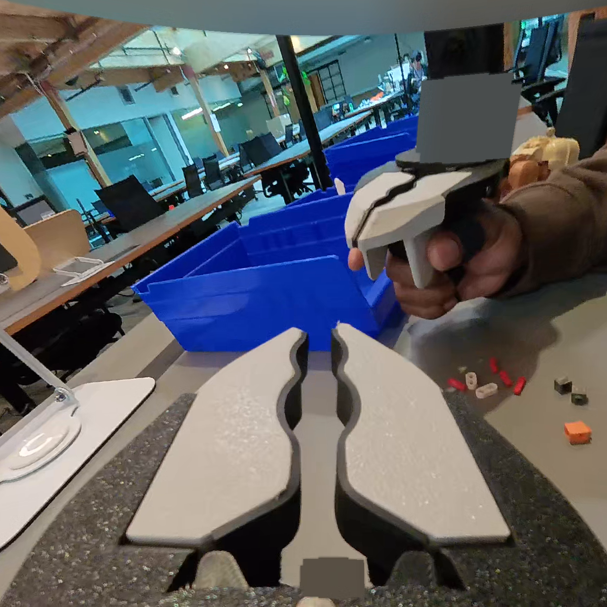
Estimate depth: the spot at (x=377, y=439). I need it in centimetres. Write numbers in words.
Eight centimetres.
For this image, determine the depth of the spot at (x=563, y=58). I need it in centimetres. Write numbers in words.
Four hundred twenty-eight centimetres.
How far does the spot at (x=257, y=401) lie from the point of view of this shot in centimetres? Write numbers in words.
Nine centimetres.
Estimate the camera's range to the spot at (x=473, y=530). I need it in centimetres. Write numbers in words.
Six centimetres.
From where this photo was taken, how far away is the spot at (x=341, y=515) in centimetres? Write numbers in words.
Seven centimetres.
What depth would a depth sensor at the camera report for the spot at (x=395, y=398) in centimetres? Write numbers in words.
Nine centimetres.
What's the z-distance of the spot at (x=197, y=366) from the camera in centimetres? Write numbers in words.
Forty-six centimetres.
